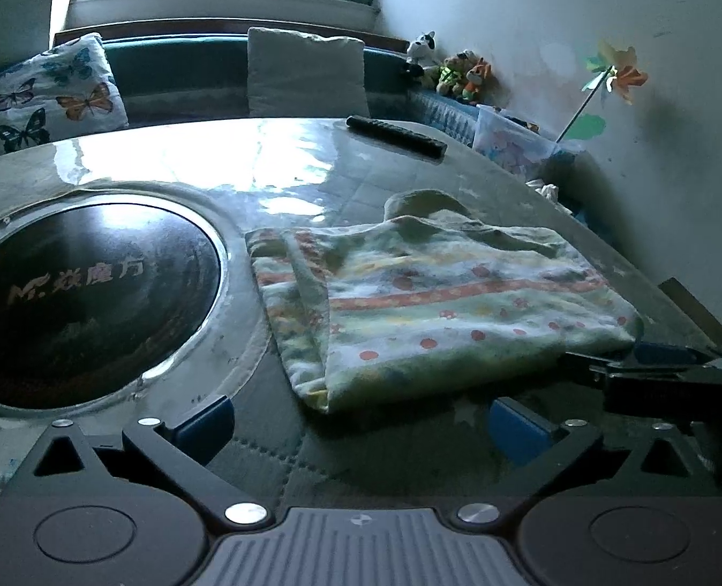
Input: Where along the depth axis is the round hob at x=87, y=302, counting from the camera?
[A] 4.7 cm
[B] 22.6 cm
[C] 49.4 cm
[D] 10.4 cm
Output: B
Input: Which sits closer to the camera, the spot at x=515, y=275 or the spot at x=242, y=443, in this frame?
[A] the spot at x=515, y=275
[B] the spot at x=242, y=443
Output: B
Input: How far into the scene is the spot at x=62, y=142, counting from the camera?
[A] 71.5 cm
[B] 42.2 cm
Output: B
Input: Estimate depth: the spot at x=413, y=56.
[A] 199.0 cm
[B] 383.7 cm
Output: A
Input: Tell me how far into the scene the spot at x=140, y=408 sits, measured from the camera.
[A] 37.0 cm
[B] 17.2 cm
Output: B
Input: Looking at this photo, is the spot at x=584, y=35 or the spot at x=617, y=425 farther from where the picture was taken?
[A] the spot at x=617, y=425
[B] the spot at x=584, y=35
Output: B
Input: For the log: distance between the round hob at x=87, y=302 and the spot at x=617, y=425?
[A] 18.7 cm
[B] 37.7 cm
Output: B
